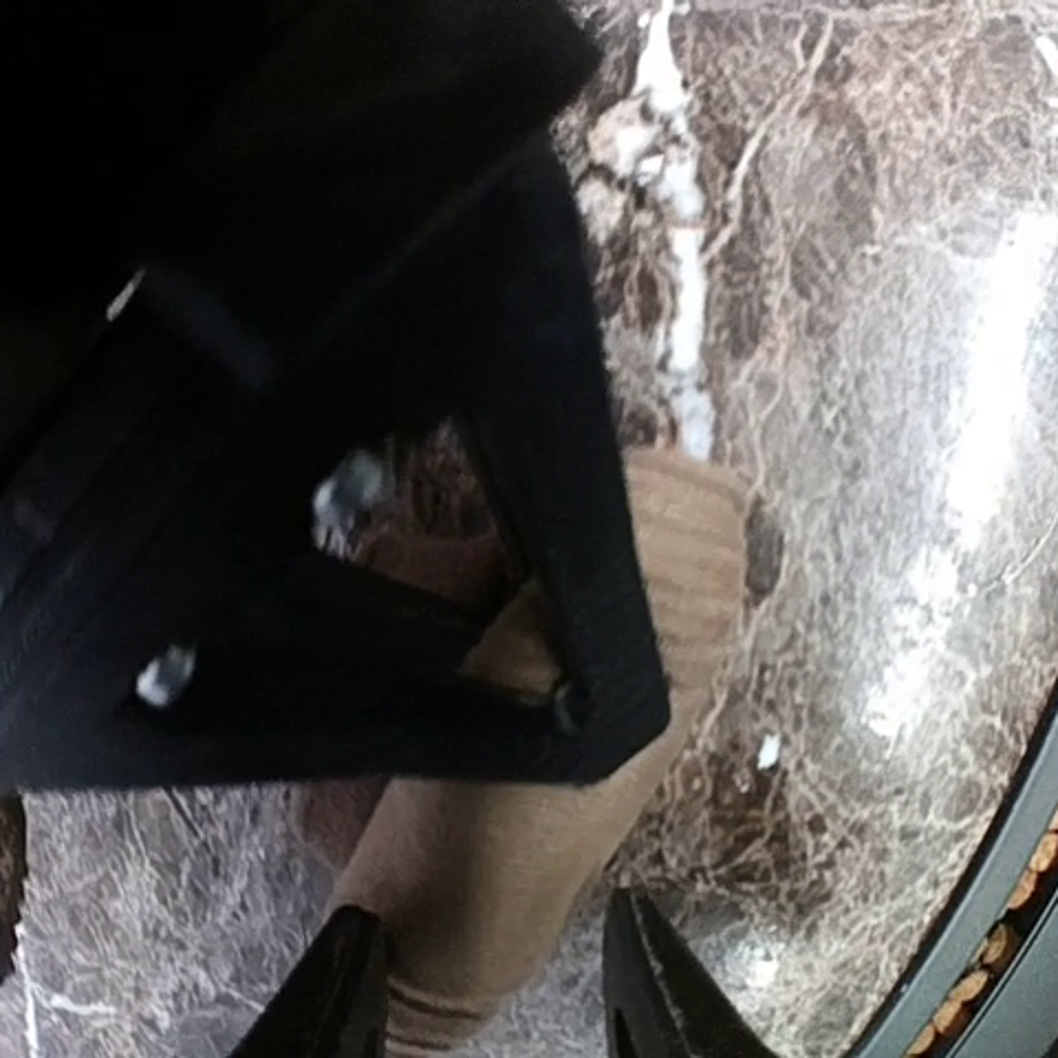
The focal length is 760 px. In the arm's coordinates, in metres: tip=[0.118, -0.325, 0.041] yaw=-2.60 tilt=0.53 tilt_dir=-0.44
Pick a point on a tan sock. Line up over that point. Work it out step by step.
Tan sock: pixel (474, 871)
Going straight down, the gripper lands at: (511, 900)
Gap right in the image: about -0.005 m
Gap up in the image: about 0.004 m
Image right, in the arm's axes = (cos(yaw), sin(yaw)) = (cos(-2.60), sin(-2.60)) = (-0.857, -0.516)
Image up, in the arm's axes = (-sin(yaw), cos(yaw)) = (0.516, -0.857)
Move = gap right * image right + gap up * image up = -0.005 * (-0.857, -0.516) + 0.004 * (0.516, -0.857) = (0.006, -0.001) m
Goal = tip + move = (0.118, -0.325) + (0.006, -0.001) = (0.124, -0.326) m
Distance to move = sqrt(0.006^2 + (-0.001)^2) = 0.006 m
Lined up before moving (within 0.02 m)? 0.006 < 0.02, so yes
